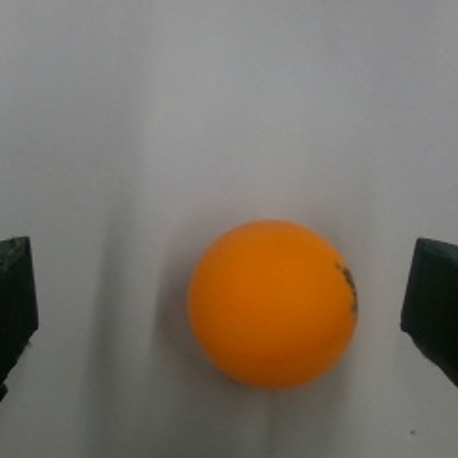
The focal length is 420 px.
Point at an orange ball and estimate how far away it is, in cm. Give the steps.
Pixel: (271, 287)
Edge pixels: (189, 303), (355, 303)
Size in the image = 355 - 189 = 166 px
True size ≈ 3.7 cm
Depth = focal length × true size / size in the image = 420 × 3.7 / 166 = 9.4 cm
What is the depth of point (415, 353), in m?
0.121
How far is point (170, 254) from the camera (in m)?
0.128
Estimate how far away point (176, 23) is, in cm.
13.7
